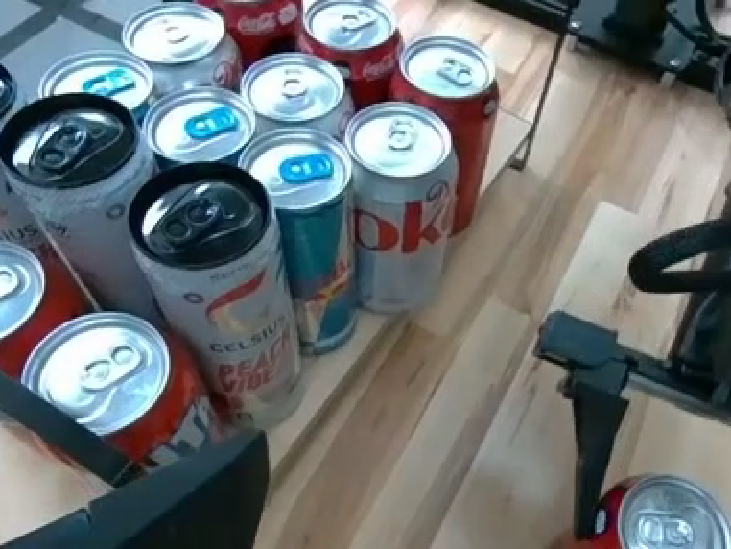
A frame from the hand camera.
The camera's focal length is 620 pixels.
Question: Suppose the image were accidentally flipped horizontally. Would the black-topped can at (202, 223) then show up to the left or right of the red can at (352, 37)? Answer in JSON.
Answer: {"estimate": "right"}

Question: Is it untrue that the red can at (352, 37) is not left of the black-topped can at (202, 223)? Answer in JSON.
Answer: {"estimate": "no"}

Question: Dragging both straight at the camera, does the red can at (352, 37) reach it after the red canned beverage at (108, 371)? Answer in JSON.
Answer: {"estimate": "yes"}

Question: If they were exactly equal in size, which would fill less of the frame: the red canned beverage at (108, 371) or the red can at (352, 37)? Answer in JSON.
Answer: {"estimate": "the red can"}

Question: In a list sorted by increasing x-coordinate, would an object exactly at the image centre come before or after the red canned beverage at (108, 371)? Answer in JSON.
Answer: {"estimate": "after"}

